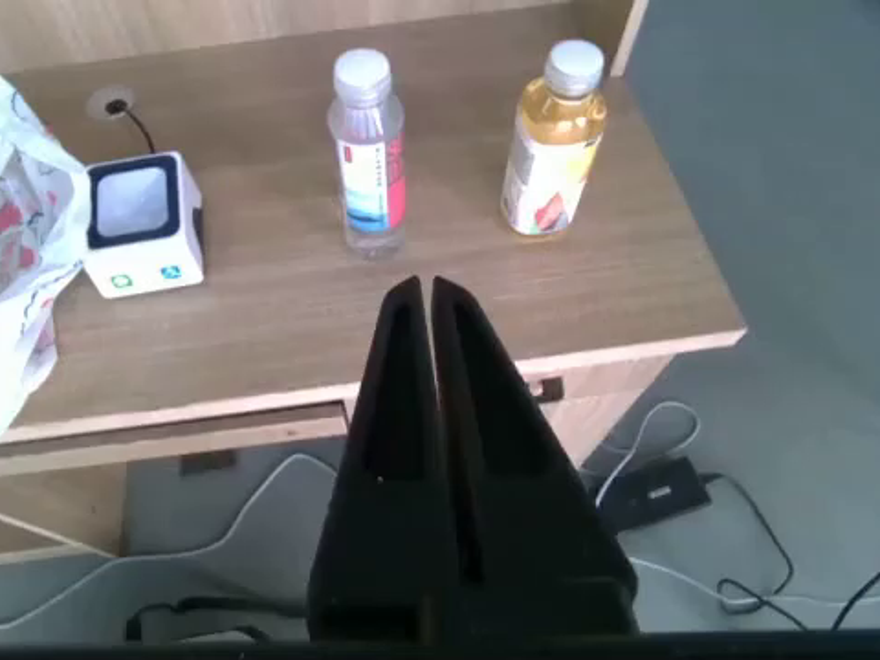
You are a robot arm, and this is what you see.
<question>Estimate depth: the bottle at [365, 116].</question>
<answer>about 41.4 centimetres</answer>
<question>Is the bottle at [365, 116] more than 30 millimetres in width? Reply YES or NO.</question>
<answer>YES</answer>
